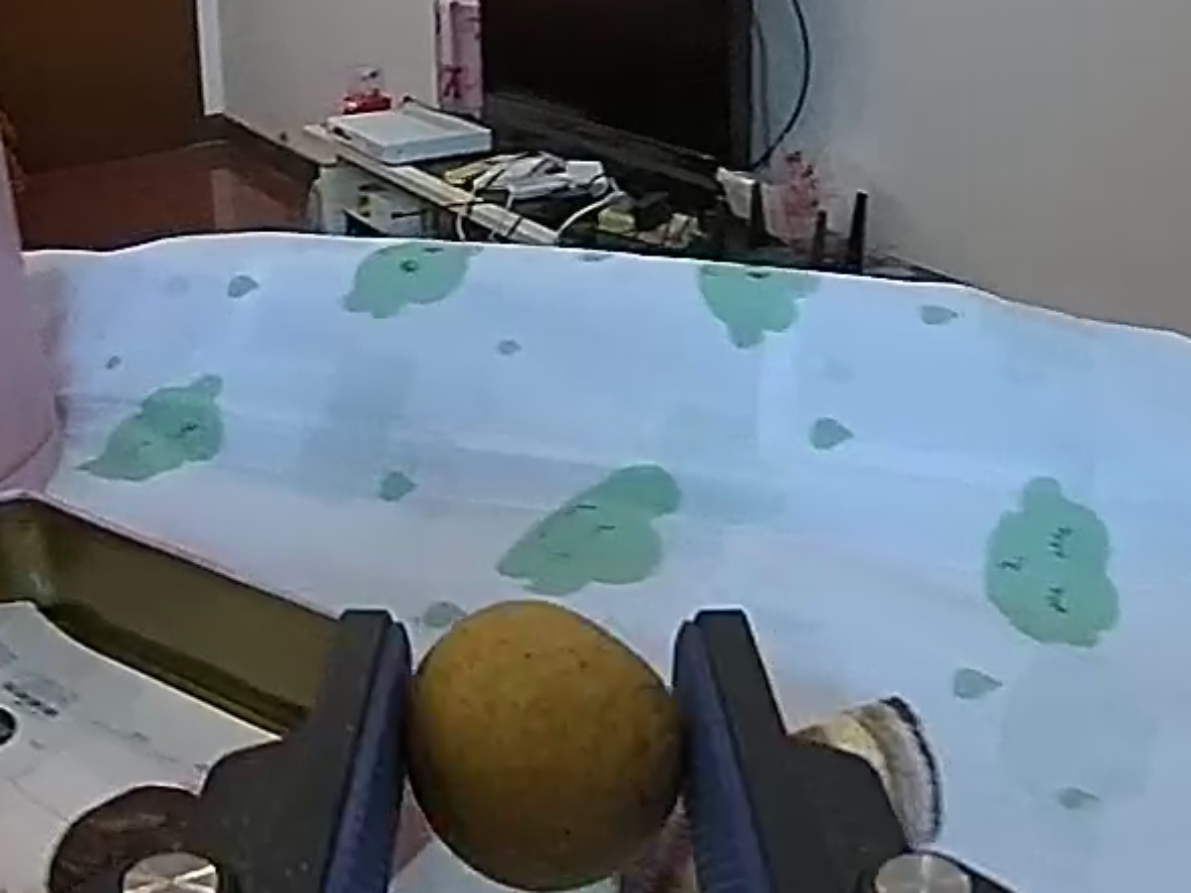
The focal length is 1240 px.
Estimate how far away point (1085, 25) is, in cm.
138.6
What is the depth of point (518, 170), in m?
2.13
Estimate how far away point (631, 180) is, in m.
2.01
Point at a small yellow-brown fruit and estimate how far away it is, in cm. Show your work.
Location: (543, 746)
Opposite edges: (437, 645), (638, 846)
Size in the image = sqrt((638 - 437)^2 + (846 - 645)^2) = 284 px
Actual size ≈ 2.6 cm
Distance from the camera = focal length * actual size / size in the image = 1240 * 2.6 / 284 = 11.4 cm
